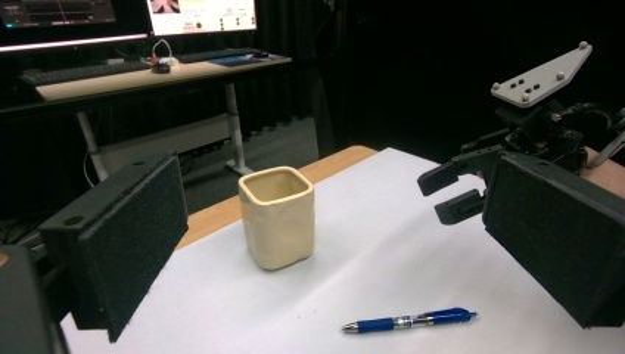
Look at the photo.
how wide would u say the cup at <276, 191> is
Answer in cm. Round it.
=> 9
